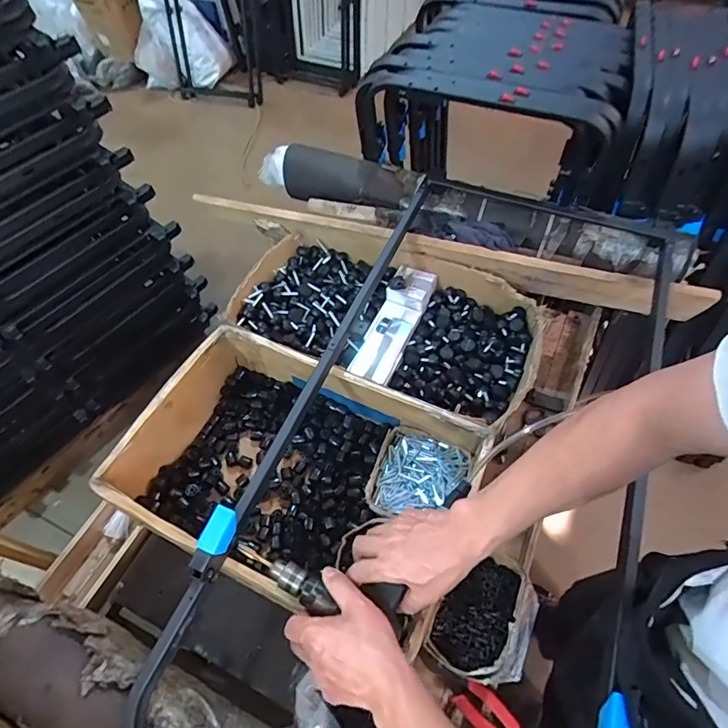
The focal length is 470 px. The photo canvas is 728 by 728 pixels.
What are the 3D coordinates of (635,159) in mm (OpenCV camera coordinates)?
(470, -354, 812)

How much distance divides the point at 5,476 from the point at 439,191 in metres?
1.55

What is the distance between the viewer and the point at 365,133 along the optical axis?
1.10m

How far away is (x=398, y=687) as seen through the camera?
1.476 ft

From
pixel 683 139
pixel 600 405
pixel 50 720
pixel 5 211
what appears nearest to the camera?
pixel 600 405

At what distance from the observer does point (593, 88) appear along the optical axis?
2.850ft

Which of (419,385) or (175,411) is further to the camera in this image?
(419,385)

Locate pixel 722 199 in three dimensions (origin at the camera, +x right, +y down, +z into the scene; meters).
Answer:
(0.655, -0.301, 0.857)

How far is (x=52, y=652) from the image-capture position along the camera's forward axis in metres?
0.57

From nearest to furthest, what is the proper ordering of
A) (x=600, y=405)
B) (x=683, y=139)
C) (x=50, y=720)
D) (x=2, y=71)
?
(x=600, y=405) < (x=50, y=720) < (x=683, y=139) < (x=2, y=71)

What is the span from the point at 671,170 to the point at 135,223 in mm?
1290

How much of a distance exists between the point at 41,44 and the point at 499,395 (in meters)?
1.15

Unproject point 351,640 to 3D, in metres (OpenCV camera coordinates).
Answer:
(-0.013, 0.287, 0.488)

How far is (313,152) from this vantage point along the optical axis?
3.618ft

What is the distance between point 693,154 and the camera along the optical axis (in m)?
0.80

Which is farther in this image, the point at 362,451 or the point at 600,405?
the point at 362,451

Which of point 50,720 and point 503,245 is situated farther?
point 503,245

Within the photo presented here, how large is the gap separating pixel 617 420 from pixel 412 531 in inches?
9.68

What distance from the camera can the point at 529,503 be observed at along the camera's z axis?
1.620ft

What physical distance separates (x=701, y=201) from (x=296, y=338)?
81.0 centimetres

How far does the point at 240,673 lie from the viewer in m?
0.82

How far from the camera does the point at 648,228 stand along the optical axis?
86.3 cm

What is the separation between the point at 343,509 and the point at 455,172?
4.767 ft
